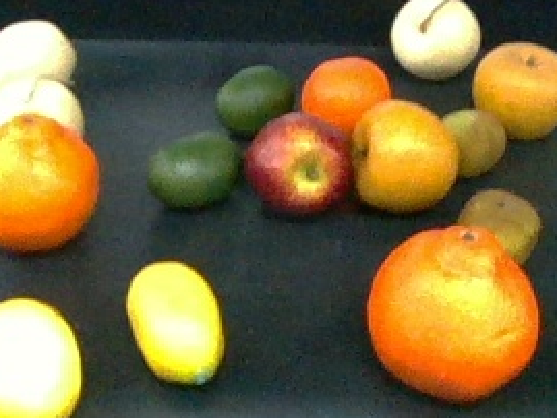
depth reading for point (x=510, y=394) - 21.1 inches
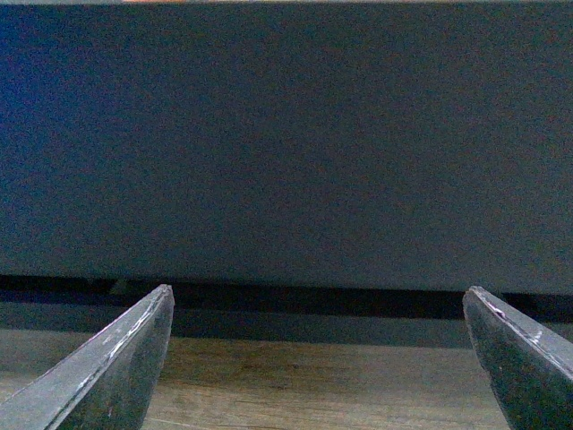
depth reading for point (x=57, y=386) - 2.5 inches
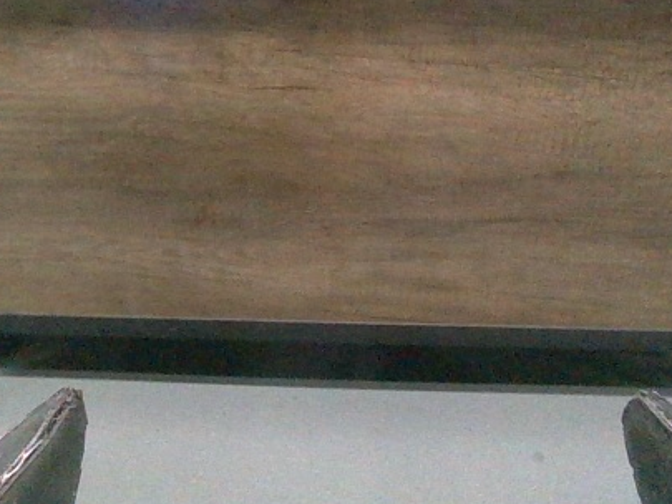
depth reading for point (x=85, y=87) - 24.3 inches
